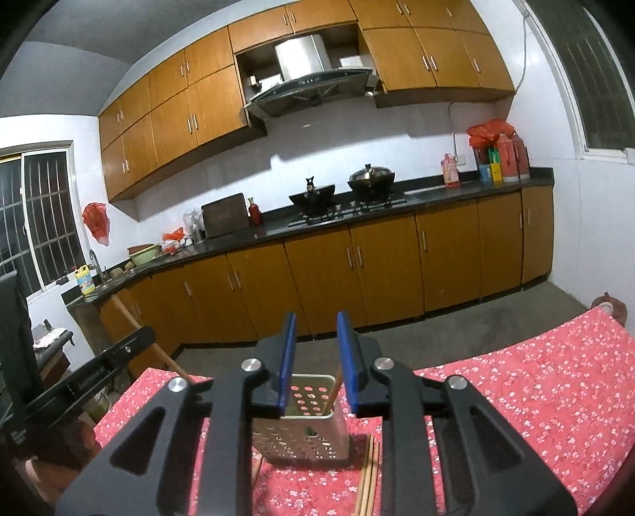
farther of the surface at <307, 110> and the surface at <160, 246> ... the surface at <160, 246>
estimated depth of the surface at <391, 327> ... 5.0 feet
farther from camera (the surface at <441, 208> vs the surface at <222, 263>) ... the surface at <222, 263>
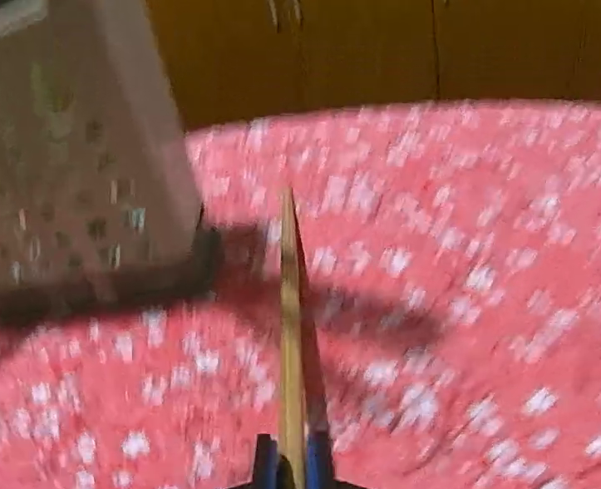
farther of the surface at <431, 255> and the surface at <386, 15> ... the surface at <386, 15>
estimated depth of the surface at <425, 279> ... 0.7 feet
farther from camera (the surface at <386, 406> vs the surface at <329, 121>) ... the surface at <329, 121>
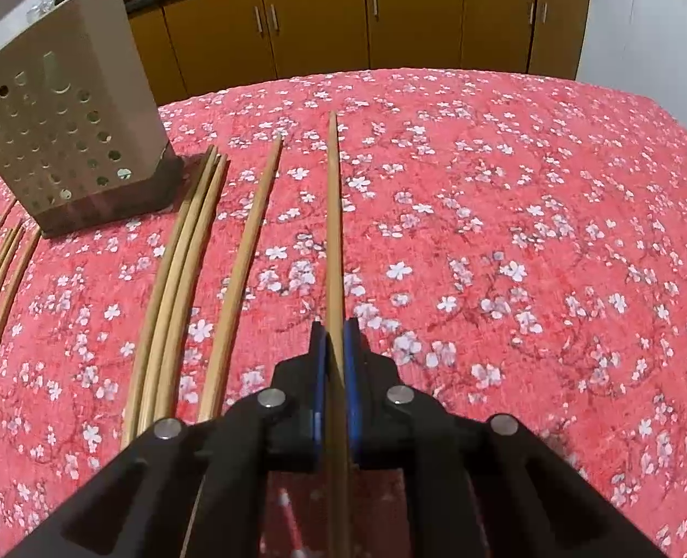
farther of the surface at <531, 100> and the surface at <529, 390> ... the surface at <531, 100>
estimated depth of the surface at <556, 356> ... 0.4 feet
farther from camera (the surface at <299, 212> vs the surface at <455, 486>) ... the surface at <299, 212>
